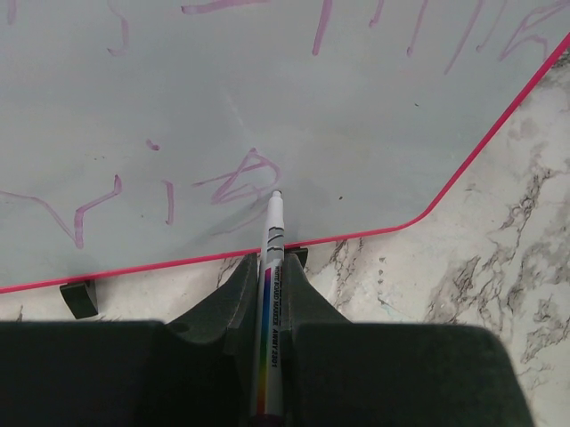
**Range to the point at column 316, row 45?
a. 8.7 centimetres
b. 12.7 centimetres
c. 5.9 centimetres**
b.

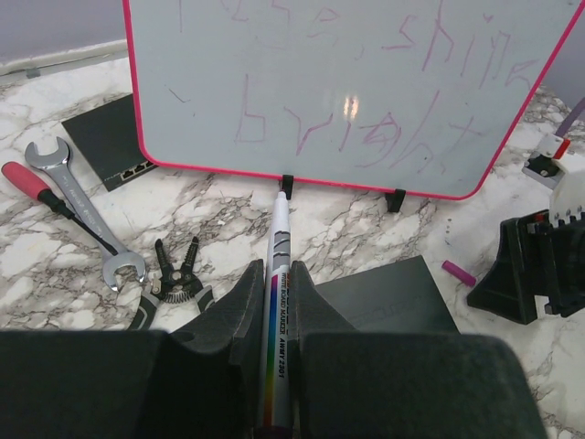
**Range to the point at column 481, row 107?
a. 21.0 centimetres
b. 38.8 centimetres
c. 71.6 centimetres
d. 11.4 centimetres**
b.

